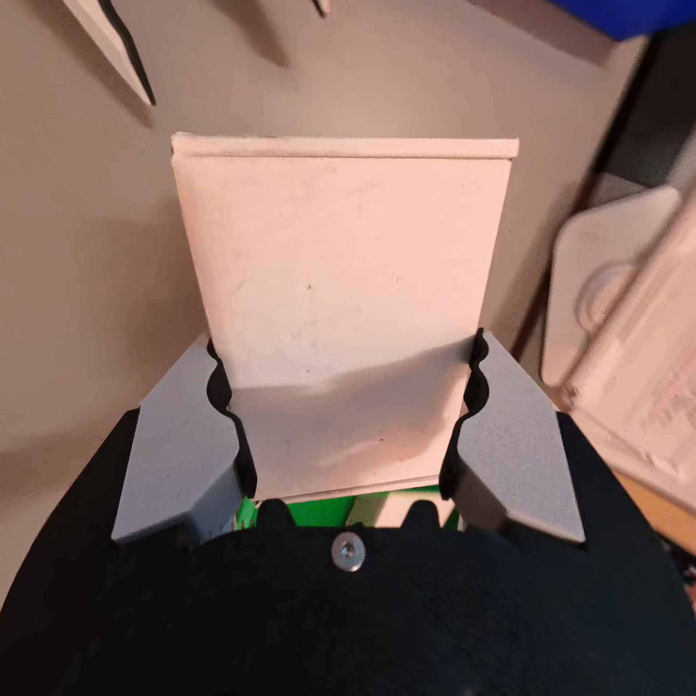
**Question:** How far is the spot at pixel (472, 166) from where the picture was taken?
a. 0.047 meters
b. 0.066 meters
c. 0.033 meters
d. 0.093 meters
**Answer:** d

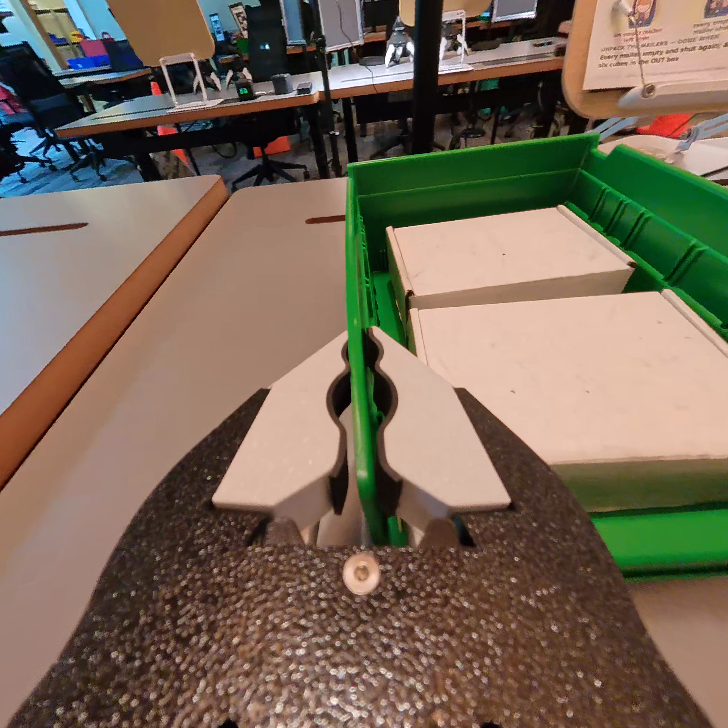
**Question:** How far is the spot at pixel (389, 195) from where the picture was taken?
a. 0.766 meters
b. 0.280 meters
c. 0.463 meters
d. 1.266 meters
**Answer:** b

